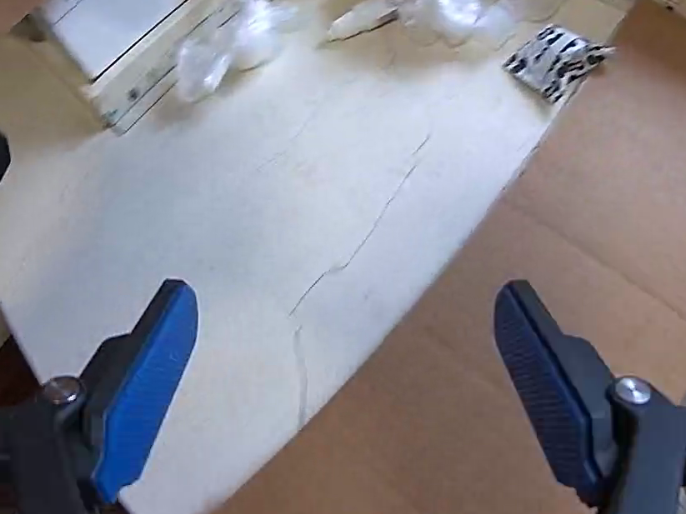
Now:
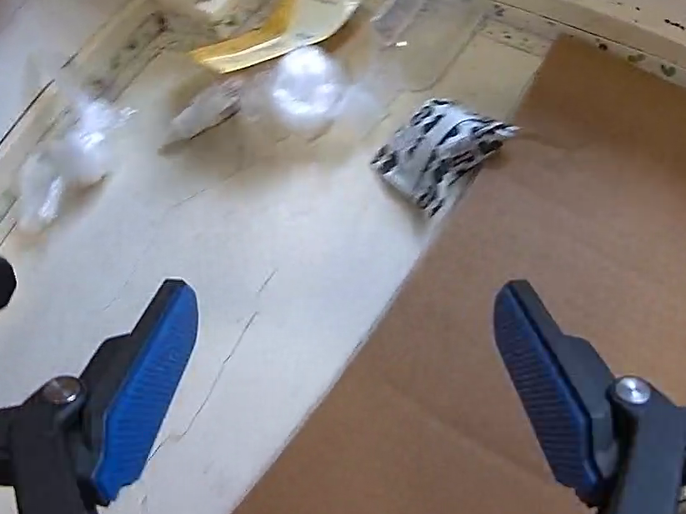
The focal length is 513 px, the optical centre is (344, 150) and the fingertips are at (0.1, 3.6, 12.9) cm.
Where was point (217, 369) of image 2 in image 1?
[380, 209]
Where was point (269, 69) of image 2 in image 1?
out of view
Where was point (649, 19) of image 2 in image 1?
out of view
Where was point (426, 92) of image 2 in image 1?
[542, 22]
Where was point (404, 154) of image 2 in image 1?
[532, 59]
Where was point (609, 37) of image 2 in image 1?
[675, 1]
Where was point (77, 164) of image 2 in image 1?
[242, 46]
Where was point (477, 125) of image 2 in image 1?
[587, 43]
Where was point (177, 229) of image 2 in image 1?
[337, 105]
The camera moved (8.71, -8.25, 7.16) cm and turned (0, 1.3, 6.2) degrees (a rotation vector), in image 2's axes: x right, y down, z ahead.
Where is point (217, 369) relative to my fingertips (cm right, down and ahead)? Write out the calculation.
Match in image 1: (380, 209)
Lens distortion: too large to triangulate
Depth by eye ≈ 25.2 cm
Right of the camera ≈ -6.9 cm
Down from the camera ≈ 11.8 cm
From the fingertips = (right, down, depth) − fingertips = (-6.9, 11.8, 25.2) − (0.1, 3.6, 12.9) = (-7.0, 8.2, 12.3) cm
Would the fingertips close on that exact spot? no
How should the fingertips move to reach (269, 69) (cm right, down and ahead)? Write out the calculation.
Match in image 1: out of view, so can't triangulate
Depth by eye ≈ 30.0 cm
Right of the camera = (x − centre x) × depth ÷ focal length = (269 − 344) × 30.0 ÷ 513 = -4.4 cm
Down from the camera = (y − centre y) × depth ÷ focal length = (69 − 150) × 30.0 ÷ 513 = -4.7 cm
From the fingertips = (right, down, depth) − fingertips = (-4.4, -4.7, 30.0) − (0.1, 3.6, 12.9) = (-4.5, -8.3, 17.1) cm
Would the fingertips close on that exact spot? no
